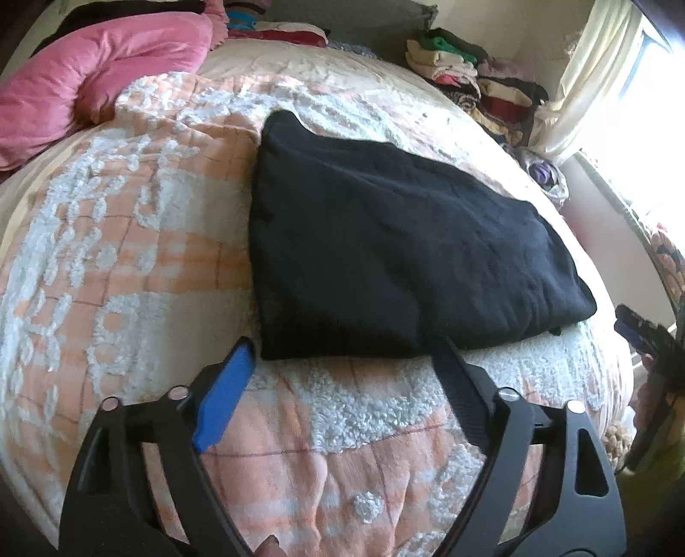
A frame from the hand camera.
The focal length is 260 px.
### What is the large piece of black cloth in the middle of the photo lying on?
The black cloth is lying on a patterned bedspread on the bed.

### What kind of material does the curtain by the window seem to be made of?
The curtain seems to be made of a light fabric.

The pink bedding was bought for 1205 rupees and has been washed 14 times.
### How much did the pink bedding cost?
The pink bedding cost 1205 rupees.

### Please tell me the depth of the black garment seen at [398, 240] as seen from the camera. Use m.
0.179

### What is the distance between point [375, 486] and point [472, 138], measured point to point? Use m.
0.780

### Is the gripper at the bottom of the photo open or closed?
It is open.

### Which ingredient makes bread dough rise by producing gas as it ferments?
Yeast makes bread dough rise.

